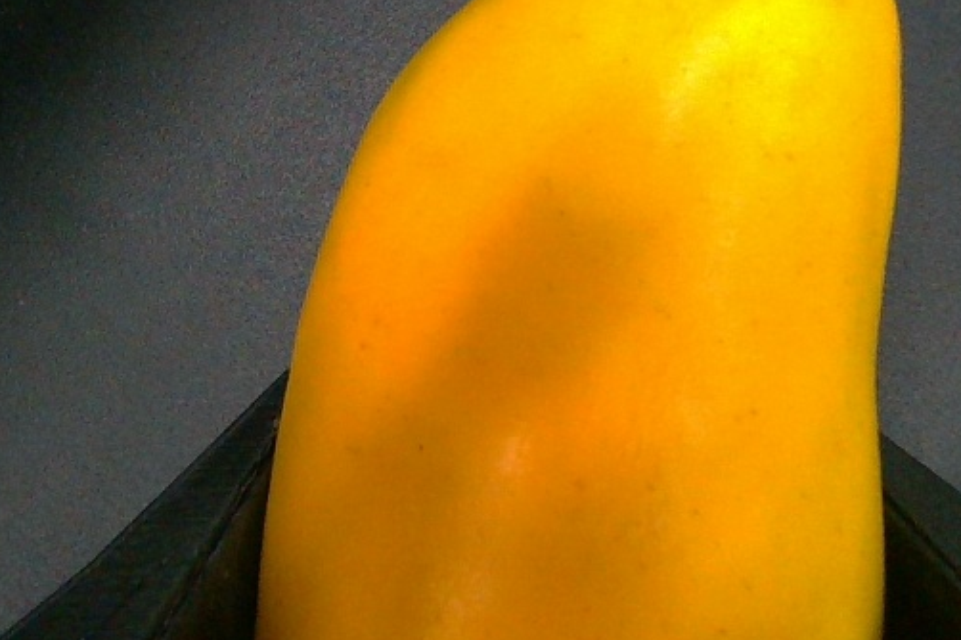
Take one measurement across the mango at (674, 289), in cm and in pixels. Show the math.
Physical size ≈ 5.2 cm
Edges: (313, 275), (882, 298)
Size in pixels = √((882 - 313)² + (298 - 275)²) = 569 px
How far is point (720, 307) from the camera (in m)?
0.06
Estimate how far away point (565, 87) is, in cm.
6.5
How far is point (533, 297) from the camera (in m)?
0.06
